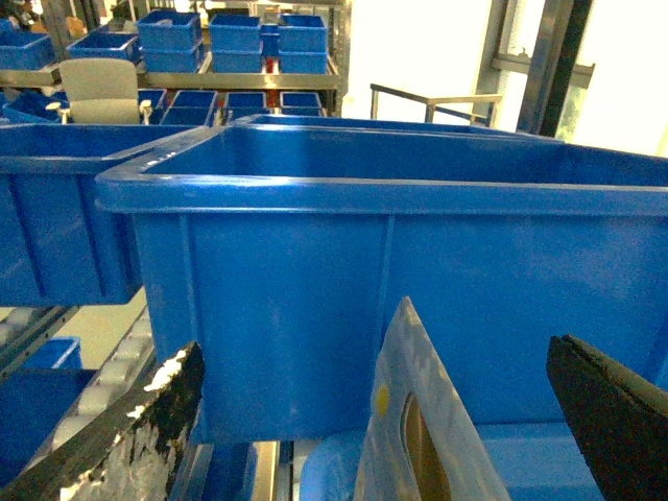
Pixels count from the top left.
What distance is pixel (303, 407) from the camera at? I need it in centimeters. 26.4 centimeters
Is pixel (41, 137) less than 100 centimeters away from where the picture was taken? yes
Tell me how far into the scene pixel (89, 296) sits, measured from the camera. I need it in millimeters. 484 millimeters
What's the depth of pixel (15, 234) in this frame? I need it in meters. 0.442 meters
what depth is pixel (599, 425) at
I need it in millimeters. 86 millimeters
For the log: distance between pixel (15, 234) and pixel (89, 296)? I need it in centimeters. 9.8 centimeters
